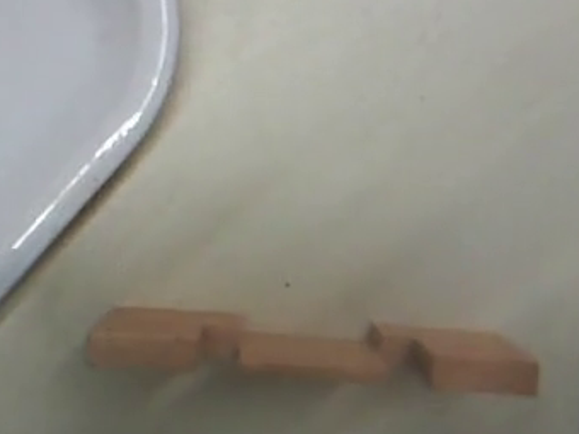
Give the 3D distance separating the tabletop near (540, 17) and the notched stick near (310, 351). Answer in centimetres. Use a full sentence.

The straight-line distance between the tabletop near (540, 17) and the notched stick near (310, 351) is 7.6 cm.

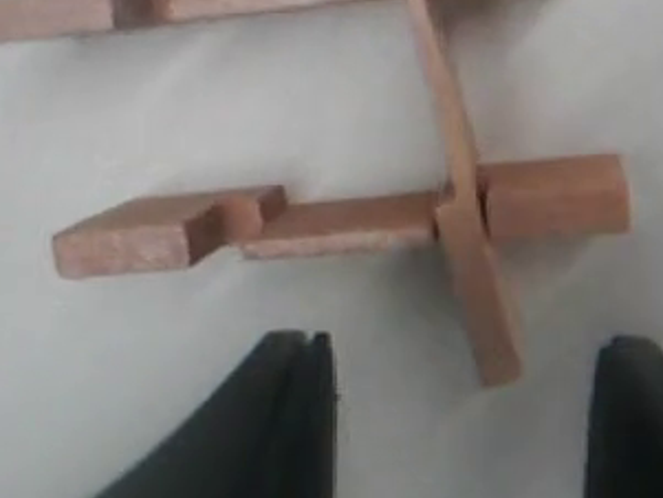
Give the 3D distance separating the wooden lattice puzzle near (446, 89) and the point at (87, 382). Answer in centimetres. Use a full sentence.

The straight-line distance between the wooden lattice puzzle near (446, 89) and the point at (87, 382) is 7.5 cm.

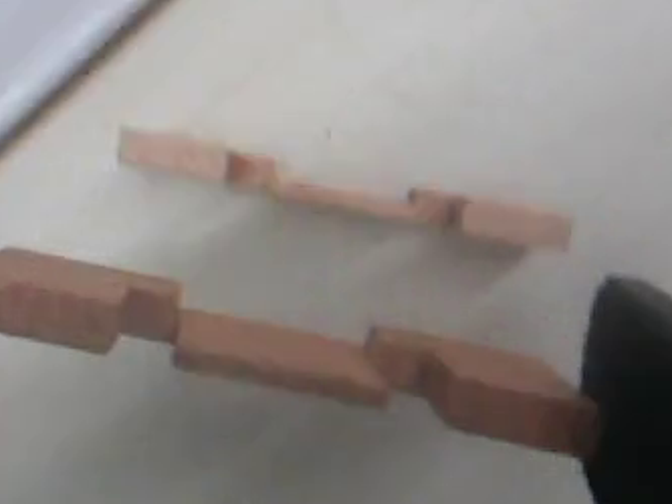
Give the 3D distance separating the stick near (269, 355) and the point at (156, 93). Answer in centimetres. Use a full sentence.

The straight-line distance between the stick near (269, 355) and the point at (156, 93) is 7.9 cm.

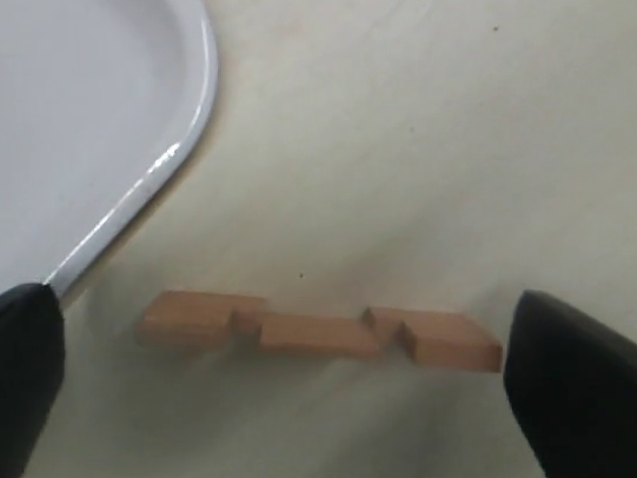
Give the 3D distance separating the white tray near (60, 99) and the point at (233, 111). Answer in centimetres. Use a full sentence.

The straight-line distance between the white tray near (60, 99) and the point at (233, 111) is 4.0 cm.

